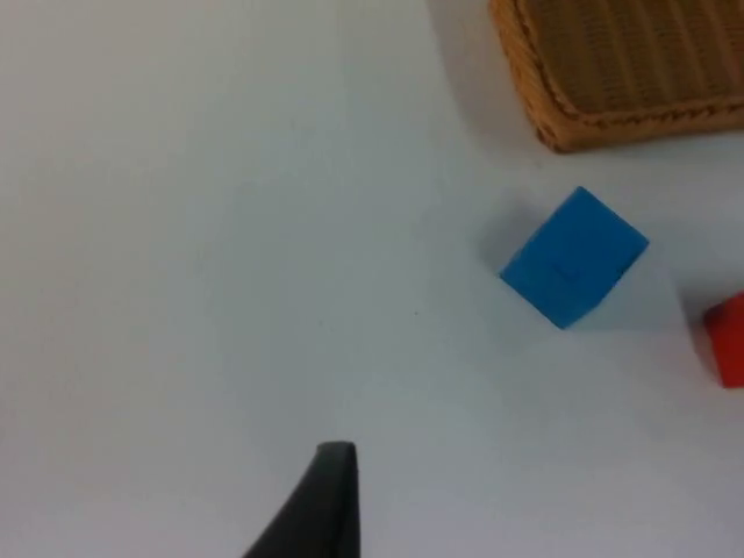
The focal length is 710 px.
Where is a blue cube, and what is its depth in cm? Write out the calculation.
Pixel: (577, 256)
Endpoints: (533, 306), (614, 213)
Apparent size = sqrt((614 - 533)**2 + (306 - 213)**2) = 123 px
Real size ~ 6.6 cm
Depth = focal length * real size / apparent size = 710 * 6.6 / 123 = 38.1 cm
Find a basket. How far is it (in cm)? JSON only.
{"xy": [608, 72], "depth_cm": 46.3}
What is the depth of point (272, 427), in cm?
36.5
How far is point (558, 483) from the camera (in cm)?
37.4
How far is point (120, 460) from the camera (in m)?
0.35
